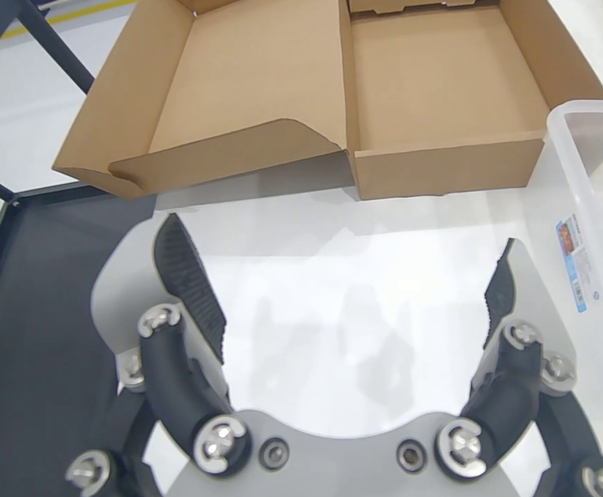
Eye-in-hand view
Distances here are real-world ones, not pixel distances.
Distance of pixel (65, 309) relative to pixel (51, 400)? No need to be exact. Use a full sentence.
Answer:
In the real scene, pixel (51, 400) and pixel (65, 309) are separated by 13 cm, point to point.
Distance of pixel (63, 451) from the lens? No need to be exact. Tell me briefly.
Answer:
Along the camera's viewing axis, pixel (63, 451) is 43 cm out.
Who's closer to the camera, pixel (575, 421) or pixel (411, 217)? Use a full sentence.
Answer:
When pixel (575, 421) and pixel (411, 217) are compared by distance to the camera, the closer is pixel (575, 421).
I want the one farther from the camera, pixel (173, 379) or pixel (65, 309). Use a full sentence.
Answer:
Measured from the camera, the farther of pixel (173, 379) and pixel (65, 309) is pixel (65, 309).
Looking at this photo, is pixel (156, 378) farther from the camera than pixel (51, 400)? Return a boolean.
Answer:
False
